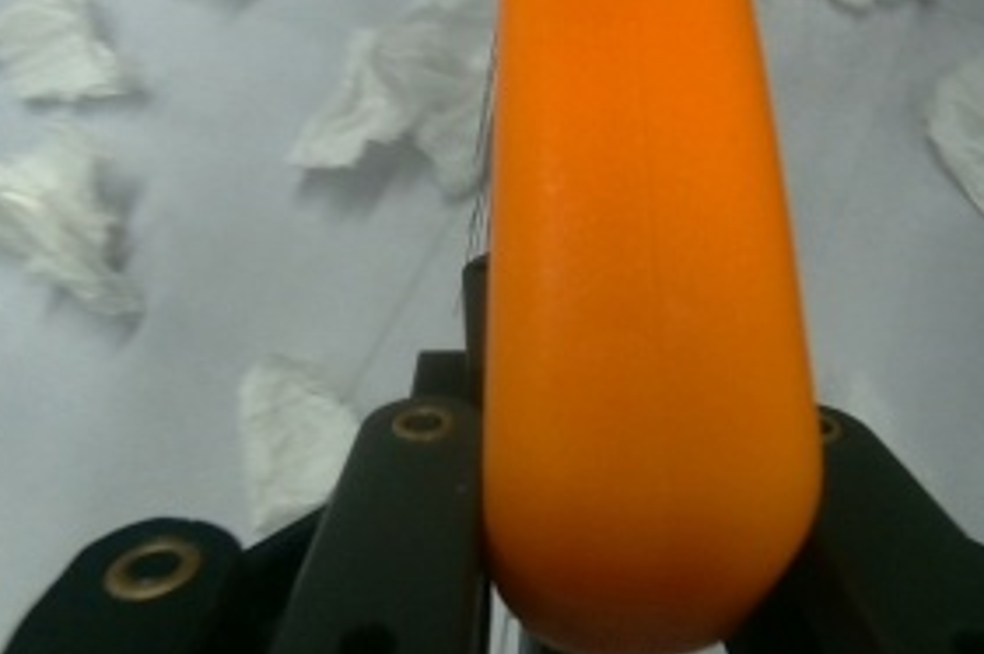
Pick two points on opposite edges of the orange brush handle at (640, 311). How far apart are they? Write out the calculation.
Actual size ≈ 2.8 cm
Endpoints: (492, 311), (796, 311)
Size in pixels = 796 − 492 = 304 px
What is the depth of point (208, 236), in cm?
19.7
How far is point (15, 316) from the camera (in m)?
0.19
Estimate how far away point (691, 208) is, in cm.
6.9
